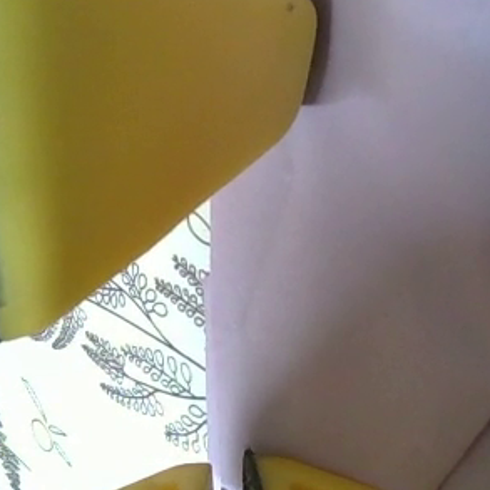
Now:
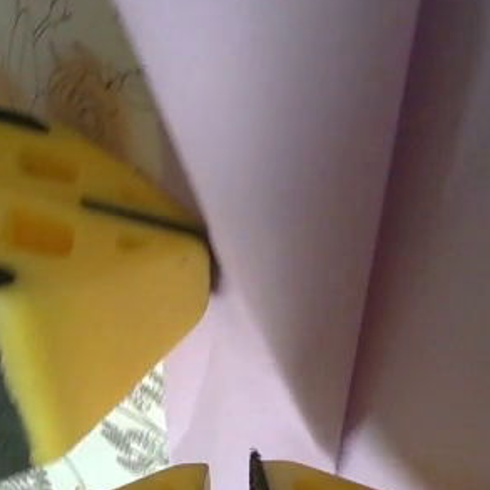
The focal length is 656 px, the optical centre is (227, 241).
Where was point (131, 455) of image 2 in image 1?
[123, 382]
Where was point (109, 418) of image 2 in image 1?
[97, 330]
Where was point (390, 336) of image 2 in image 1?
out of view
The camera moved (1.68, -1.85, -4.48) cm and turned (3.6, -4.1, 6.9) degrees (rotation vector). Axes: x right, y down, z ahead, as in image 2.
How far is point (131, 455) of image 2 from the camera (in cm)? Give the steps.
Same point in image 1: (123, 382)
Lens distortion: small
Corrected for the turn = (123, 382) rotated by (-3.6, 4.1, -6.9) degrees = (190, 433)
Disparity in x = 190 - 131 = 59 px
Pixels from centre = 190 - 227 = -37 px
Depth = (focal length * move right - pixels from centre * move ahead) / disparity = (656 * 1.68 - (-37) * (-4.48)) / 59 = (1102.08 - 165.76) / 59 = 936.32 / 59 = 15.9 cm
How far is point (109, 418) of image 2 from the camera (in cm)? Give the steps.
Same point in image 1: (97, 330)
Lens distortion: small
Corrected for the turn = (97, 330) rotated by (-3.6, 4.1, -6.9) degrees = (158, 383)
Disparity in x = 158 - 109 = 49 px
Pixels from centre = 158 - 227 = -69 px
Depth = (focal length * move right - pixels from centre * move ahead) / disparity = (656 * 1.68 - (-69) * (-4.48)) / 49 = (1102.08 - 309.12) / 49 = 792.96 / 49 = 16.2 cm
